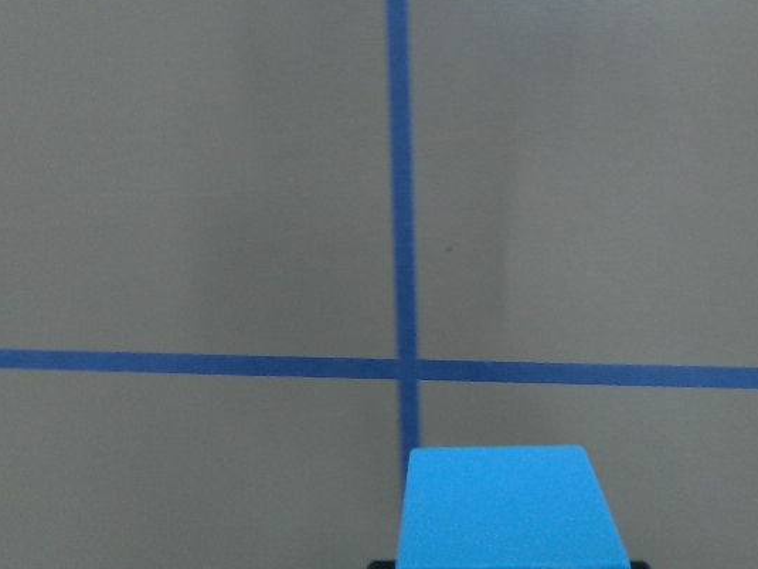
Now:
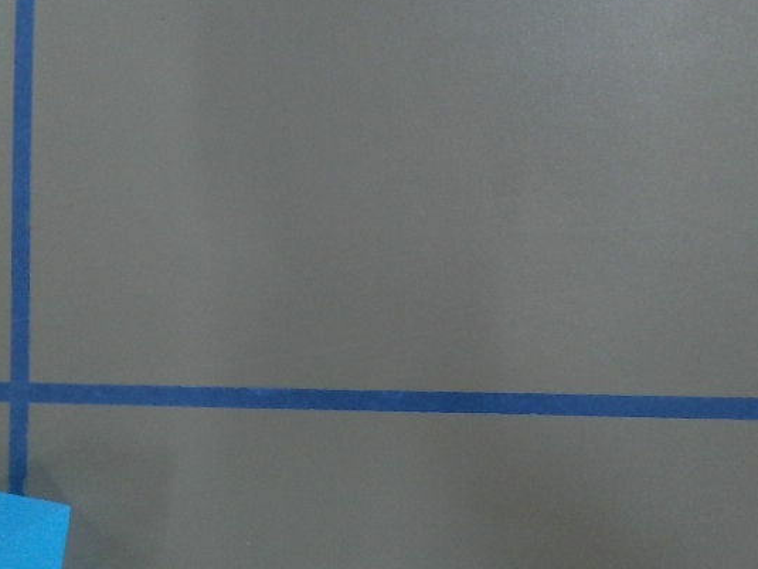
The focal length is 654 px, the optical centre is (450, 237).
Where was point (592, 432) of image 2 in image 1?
[181, 392]
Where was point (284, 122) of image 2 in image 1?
out of view
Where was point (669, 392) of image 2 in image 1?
[247, 355]
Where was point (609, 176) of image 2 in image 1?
[182, 150]
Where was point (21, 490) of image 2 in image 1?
out of view
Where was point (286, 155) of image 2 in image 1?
out of view
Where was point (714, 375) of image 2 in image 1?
[286, 338]
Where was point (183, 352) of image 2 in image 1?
out of view
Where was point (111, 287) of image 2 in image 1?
out of view
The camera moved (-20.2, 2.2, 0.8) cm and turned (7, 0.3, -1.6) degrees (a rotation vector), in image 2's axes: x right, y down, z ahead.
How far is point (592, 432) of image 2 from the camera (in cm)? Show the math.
Match in image 1: (181, 392)
Lens distortion: small
With the camera's turn undone = (181, 392) rotated by (-7, -0.3, 1.6) degrees = (161, 472)
Parallax in x = 161 - 592 = -431 px
Pixels from centre = 161 - 450 = -289 px
Depth = (focal length × move right - pixels from centre × move ahead) / parallax = (654 × (-20.2) - (-289) × 0.8) / (-431) = (-13210.8 - (-231.2)) / (-431) = -12979.6 / (-431) = 30.1 cm
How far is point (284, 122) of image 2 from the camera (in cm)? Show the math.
Match in image 1: out of view, so can't triangulate
Depth ≈ 31.8 cm
